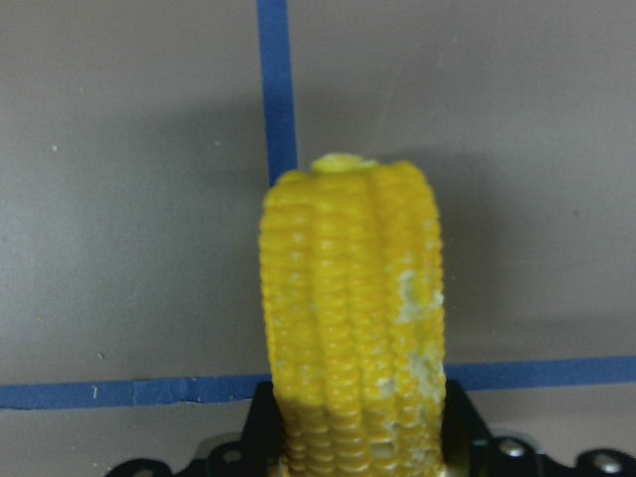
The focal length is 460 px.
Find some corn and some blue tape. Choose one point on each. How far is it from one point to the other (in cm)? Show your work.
Corn: pixel (352, 243), depth ≈ 11.3 cm
Blue tape: pixel (279, 116), depth ≈ 15.6 cm
Gap in the image plane ≈ 4.8 cm
Depth gap = 15.6 − 11.3 = 4.3 cm
Distance = √(gap in the image plane² + depth gap²) = √(4.8² + 4.3²) = 6.4 cm
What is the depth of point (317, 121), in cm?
15.6
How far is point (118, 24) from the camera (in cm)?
15.5
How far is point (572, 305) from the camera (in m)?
0.158
